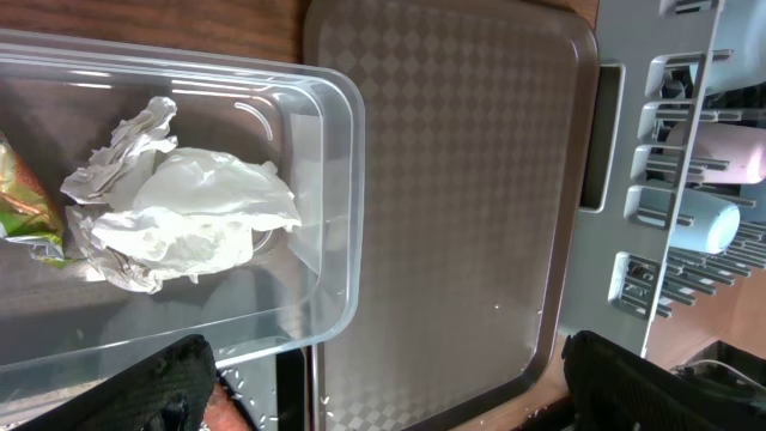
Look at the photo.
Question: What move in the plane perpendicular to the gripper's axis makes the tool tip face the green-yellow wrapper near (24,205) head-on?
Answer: Move 157 mm to the left and 2 mm up.

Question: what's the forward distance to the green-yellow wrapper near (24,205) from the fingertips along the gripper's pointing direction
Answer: Approximately 82 mm.

